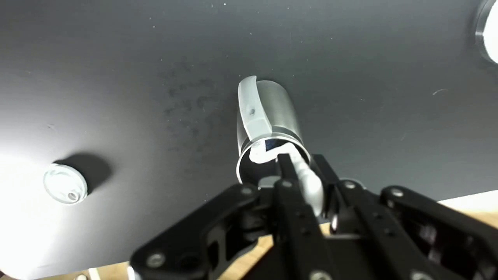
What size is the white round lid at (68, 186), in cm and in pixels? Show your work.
Actual size ~ 9.0 cm
Edge pixels: (44, 174), (86, 195)
Size in the image = sqrt((86 - 44)**2 + (195 - 174)**2) = 47 px
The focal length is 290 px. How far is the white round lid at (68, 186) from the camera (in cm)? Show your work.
Depth = focal length * actual size / size in the image = 290 * 9.0 / 47 = 55.5 cm
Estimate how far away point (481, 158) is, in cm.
58.1
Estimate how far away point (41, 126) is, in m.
0.534
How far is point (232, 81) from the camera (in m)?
0.505
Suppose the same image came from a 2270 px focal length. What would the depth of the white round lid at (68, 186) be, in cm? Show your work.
Depth = focal length * actual size / size in the image = 2270 * 9.0 / 47 = 434.7 cm
